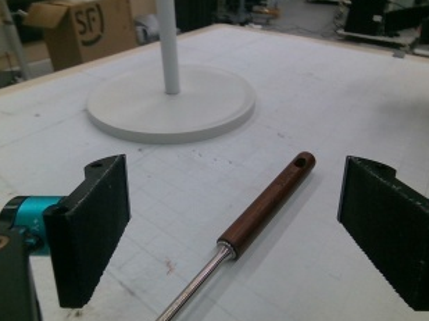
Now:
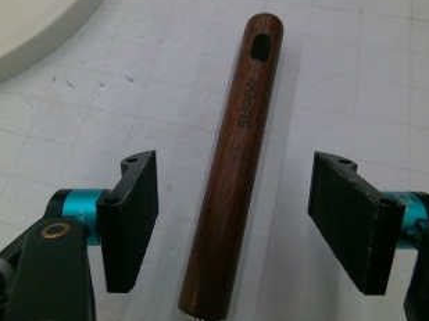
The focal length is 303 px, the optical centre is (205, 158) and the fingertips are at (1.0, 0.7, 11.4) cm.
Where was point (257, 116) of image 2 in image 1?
[288, 185]
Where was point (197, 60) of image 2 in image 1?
[267, 165]
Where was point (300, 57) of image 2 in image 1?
[322, 180]
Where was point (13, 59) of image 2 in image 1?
[181, 136]
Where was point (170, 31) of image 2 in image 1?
[258, 151]
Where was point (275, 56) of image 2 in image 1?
[307, 169]
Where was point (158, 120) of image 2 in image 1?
[237, 180]
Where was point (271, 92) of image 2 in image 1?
[300, 183]
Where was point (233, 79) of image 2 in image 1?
[282, 172]
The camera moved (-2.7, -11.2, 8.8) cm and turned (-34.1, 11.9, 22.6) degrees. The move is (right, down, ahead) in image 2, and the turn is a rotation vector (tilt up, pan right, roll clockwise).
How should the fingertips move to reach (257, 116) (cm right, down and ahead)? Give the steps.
Match in image 1: (288, 185)
Lens distortion: small
Corrected for the turn = (288, 185) rotated by (34.1, -11.9, -22.6) degrees = (196, -31)
Parallax in y = -31 - 116 = -147 px
Pixels from centre = -31 - 158 = -189 px
Depth = (focal length * move down - pixels from centre * move ahead) / parallax = (303 * (-11.2) - (-189) * 8.8) / (-147) = (-3393.6 - (-1663.2)) / (-147) = -1730.4 / (-147) = 11.8 cm
Right of the camera = (x - centre x) * depth / focal length = (257 - 205) * 11.8 / 303 = 2.0 cm
Down from the camera = (y - centre y) * depth / focal length = (116 - 158) * 11.8 / 303 = -1.6 cm
From the fingertips = (right, down, depth) - fingertips = (2.0, -1.6, 11.8) - (1.0, 0.7, 11.4) = (1.0, -2.3, 0.4) cm
Would the fingertips close on that exact spot? no
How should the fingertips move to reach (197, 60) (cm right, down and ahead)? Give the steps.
Match in image 1: (267, 165)
Lens distortion: small
Corrected for the turn = (267, 165) rotated by (34.1, -11.9, -22.6) degrees = (166, -48)
Parallax in y = -48 - 60 = -108 px
Pixels from centre = -48 - 158 = -206 px
Depth = (focal length * move down - pixels from centre * move ahead) / parallax = (303 * (-11.2) - (-206) * 8.8) / (-108) = (-3393.6 - (-1812.8)) / (-108) = -1580.8 / (-108) = 14.6 cm
Right of the camera = (x - centre x) * depth / focal length = (197 - 205) * 14.6 / 303 = -0.4 cm
Down from the camera = (y - centre y) * depth / focal length = (60 - 158) * 14.6 / 303 = -4.7 cm
From the fingertips = (right, down, depth) - fingertips = (-0.4, -4.7, 14.6) - (1.0, 0.7, 11.4) = (-1.4, -5.4, 3.2) cm
Would the fingertips close on that exact spot? no
